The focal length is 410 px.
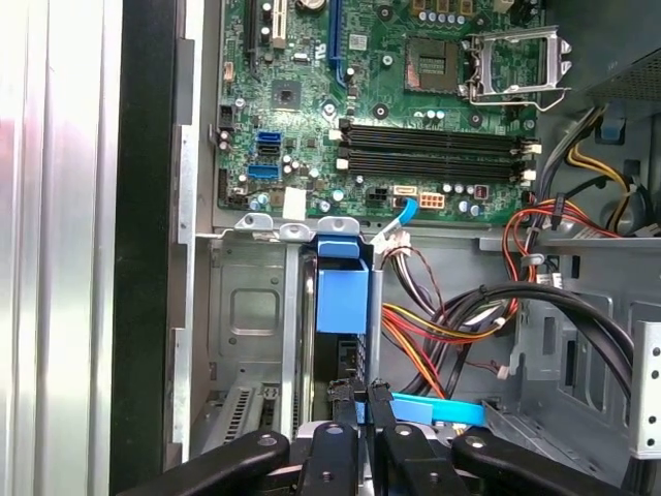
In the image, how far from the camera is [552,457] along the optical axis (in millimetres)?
247

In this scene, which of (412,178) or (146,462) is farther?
(412,178)

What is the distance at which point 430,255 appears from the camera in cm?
33.0

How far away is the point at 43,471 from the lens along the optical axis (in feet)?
1.03

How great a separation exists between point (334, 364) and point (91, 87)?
28.9 centimetres

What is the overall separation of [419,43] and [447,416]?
273 millimetres

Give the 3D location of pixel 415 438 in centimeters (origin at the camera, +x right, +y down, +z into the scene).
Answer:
(2.3, 4.9, 10.8)

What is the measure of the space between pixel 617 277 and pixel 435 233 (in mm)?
128

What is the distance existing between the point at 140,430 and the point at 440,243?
0.825 ft

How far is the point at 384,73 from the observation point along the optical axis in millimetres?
314

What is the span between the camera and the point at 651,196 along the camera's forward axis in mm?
338

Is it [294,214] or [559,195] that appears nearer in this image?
[294,214]

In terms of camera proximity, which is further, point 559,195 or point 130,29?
point 559,195

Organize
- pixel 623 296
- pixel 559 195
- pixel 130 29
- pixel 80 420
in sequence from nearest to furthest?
1. pixel 130 29
2. pixel 623 296
3. pixel 559 195
4. pixel 80 420

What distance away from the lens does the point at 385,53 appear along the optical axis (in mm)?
314

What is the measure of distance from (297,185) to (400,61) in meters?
0.12

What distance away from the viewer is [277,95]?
1.006 feet

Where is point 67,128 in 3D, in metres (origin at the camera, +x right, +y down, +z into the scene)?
(-0.202, -0.096, 0.311)

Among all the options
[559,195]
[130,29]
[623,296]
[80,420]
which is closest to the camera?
[130,29]

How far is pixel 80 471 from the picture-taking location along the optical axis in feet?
1.04

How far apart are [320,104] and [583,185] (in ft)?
0.74

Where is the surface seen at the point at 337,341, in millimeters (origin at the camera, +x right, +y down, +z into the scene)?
(3, 38, 176)

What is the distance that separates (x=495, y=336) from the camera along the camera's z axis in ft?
1.12
